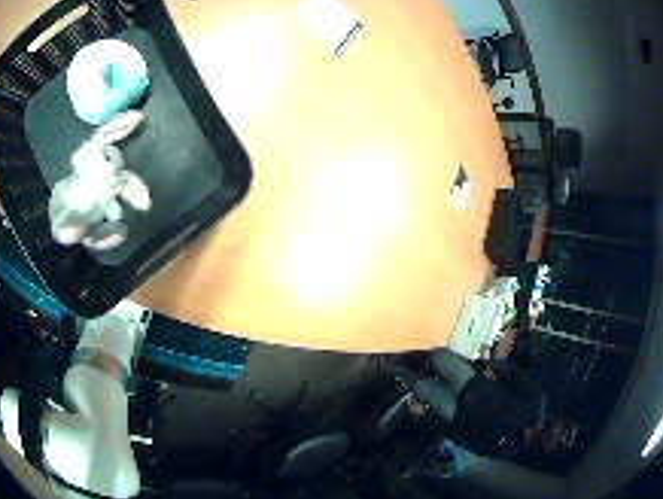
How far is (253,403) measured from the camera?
57.24 inches

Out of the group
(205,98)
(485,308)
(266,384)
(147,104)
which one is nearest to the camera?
(205,98)

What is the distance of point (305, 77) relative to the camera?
370 millimetres

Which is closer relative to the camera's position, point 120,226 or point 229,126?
point 229,126

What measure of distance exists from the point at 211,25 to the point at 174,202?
32.3 centimetres

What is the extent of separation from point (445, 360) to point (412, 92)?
66.74 inches

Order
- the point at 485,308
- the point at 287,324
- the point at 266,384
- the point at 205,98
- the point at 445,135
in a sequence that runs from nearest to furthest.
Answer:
the point at 205,98 < the point at 287,324 < the point at 445,135 < the point at 485,308 < the point at 266,384

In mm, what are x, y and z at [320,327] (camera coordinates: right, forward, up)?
(-26, 571, -197)

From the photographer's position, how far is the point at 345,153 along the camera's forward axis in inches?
18.72

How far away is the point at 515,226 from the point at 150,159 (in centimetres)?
182.3

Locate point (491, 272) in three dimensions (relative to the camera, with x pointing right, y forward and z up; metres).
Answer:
(1.146, 1.453, -0.208)

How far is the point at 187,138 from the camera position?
11.52 inches

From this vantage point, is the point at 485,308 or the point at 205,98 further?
the point at 485,308

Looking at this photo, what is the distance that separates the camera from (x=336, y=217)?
508 millimetres

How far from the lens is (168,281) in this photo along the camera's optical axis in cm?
34.2

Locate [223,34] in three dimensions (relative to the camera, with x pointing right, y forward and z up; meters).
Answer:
(-0.193, 0.256, 0.366)

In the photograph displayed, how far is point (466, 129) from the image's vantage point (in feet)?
2.621

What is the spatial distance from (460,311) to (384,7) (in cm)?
145.1

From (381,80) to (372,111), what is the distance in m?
0.101

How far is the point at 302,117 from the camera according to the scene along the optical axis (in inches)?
15.55

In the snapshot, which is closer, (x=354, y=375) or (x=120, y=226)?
(x=120, y=226)

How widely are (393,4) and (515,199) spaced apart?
1.221 meters

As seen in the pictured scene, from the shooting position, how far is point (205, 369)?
45.5 cm
